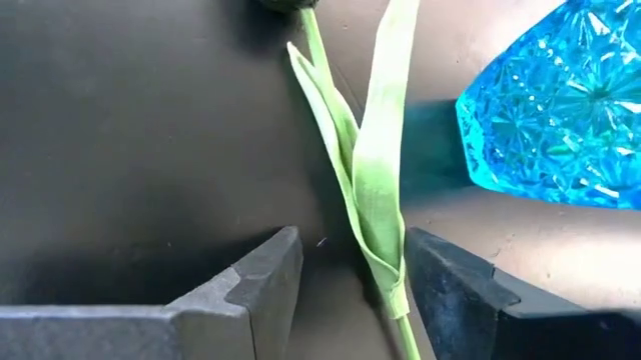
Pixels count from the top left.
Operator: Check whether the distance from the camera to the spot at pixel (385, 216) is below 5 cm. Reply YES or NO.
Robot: NO
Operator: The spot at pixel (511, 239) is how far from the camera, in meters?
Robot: 0.153 m
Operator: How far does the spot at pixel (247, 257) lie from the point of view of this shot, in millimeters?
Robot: 79 mm
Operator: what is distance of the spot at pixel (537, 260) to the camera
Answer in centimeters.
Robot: 15.9 cm
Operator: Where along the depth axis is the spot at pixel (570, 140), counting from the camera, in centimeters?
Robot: 9.4 cm
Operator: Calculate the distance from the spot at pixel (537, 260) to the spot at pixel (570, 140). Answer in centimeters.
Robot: 8.9 cm
